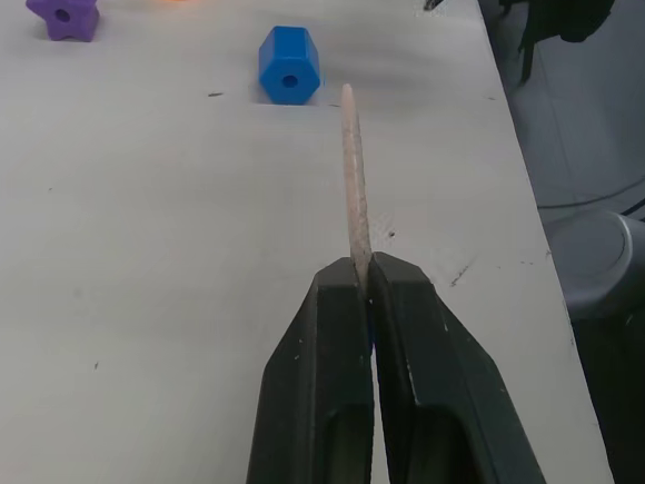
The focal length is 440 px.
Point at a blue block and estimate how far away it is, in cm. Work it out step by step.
Position in the image: (290, 80)
Endpoints: (289, 27), (289, 104)
Apparent size = 104 - 27 = 77 px
Real size ~ 4.0 cm
Distance = focal length * real size / apparent size = 440 * 4.0 / 77 = 22.9 cm
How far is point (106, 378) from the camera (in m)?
0.140
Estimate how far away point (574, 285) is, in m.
0.354
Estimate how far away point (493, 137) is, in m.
0.235
